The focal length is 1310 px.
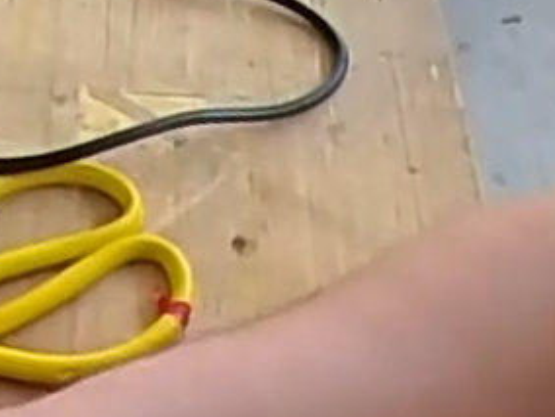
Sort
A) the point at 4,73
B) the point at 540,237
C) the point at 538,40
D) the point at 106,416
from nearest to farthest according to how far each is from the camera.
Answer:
1. the point at 106,416
2. the point at 540,237
3. the point at 4,73
4. the point at 538,40

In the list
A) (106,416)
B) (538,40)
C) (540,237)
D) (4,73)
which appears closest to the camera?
(106,416)

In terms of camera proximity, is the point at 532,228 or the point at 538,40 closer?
the point at 532,228

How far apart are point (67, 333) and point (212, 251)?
70mm

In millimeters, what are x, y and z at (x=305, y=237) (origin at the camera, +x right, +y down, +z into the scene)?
(11, 11, 526)

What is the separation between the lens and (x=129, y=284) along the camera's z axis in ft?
1.62

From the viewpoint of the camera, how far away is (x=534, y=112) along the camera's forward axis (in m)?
1.63

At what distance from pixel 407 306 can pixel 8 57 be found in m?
0.23

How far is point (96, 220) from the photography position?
0.51m

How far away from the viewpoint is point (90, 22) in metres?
0.57

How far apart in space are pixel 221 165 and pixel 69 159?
66 millimetres

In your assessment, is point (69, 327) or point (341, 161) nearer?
point (69, 327)

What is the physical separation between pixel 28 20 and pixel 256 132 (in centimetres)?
11.7

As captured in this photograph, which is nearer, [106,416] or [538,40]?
[106,416]

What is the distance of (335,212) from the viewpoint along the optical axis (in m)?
0.54

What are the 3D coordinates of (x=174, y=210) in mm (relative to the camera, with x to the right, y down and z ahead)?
(-41, 1, 521)

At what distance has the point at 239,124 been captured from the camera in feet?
1.80

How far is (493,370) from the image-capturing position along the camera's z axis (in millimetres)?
398

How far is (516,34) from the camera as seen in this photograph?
1675 mm

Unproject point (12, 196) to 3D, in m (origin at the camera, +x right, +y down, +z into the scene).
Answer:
(-0.103, -0.004, 0.505)

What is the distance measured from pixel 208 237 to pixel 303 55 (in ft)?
0.38

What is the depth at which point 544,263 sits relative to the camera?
42.5 cm

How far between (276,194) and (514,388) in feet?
0.53
